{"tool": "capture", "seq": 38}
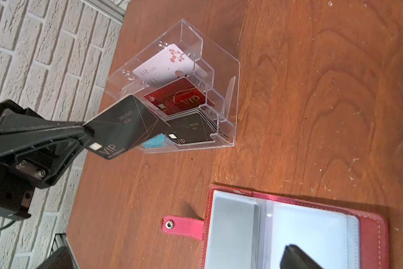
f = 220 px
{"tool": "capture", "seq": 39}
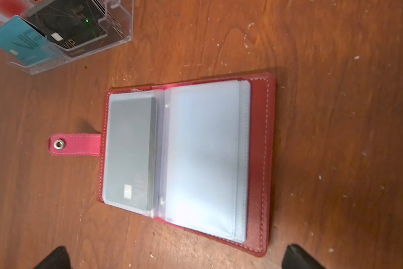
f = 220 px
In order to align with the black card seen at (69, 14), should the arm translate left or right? Pretty sure it's left.
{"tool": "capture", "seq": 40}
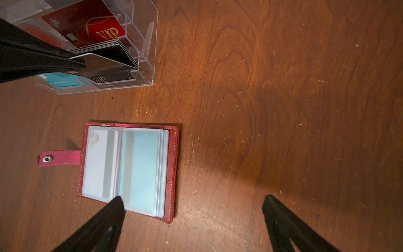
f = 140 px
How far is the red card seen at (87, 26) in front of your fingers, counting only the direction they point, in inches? 5.1 inches from the fingertips.
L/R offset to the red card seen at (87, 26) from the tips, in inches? Estimate: 4.7 inches left.
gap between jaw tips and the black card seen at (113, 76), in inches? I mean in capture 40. About 6.9 inches from the black card seen at (113, 76).
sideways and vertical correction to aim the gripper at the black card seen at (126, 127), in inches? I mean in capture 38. The move is 1.6 inches left and 0.1 inches up.
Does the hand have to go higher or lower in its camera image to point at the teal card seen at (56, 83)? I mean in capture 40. Move the hand up.
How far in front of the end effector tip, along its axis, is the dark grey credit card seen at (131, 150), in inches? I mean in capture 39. Approx. 4.0 inches.
